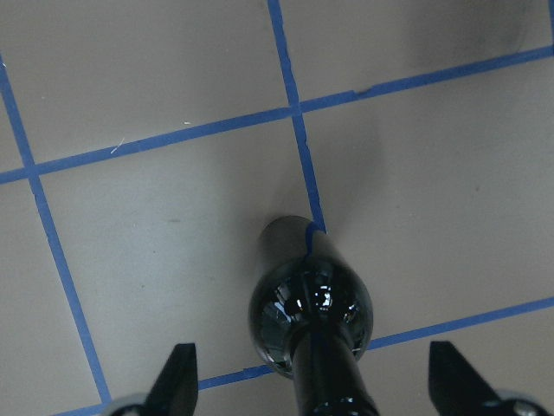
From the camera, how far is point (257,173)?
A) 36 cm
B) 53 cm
A)
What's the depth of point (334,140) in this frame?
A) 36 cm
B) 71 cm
A)
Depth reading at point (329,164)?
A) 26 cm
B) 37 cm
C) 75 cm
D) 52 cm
B)
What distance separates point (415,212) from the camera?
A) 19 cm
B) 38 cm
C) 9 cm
B)
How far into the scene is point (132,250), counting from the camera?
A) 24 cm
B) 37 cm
B)
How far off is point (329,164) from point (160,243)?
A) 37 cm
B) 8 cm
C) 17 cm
C)
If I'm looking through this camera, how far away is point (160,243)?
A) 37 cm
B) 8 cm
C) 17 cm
A)
